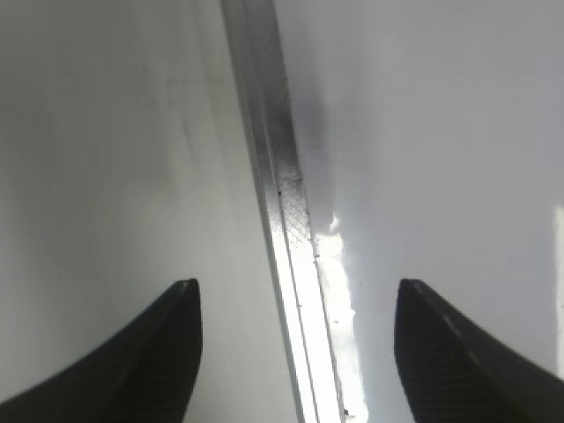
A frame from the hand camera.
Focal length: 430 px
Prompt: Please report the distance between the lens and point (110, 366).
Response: 7.9 cm

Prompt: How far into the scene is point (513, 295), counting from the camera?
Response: 20.3 cm

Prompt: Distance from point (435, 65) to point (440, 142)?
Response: 3.1 cm

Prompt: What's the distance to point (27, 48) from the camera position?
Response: 16.6 cm

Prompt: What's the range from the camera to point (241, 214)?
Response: 18.5 cm

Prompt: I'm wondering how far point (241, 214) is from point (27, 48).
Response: 10.3 cm

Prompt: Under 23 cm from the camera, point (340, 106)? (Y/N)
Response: Y

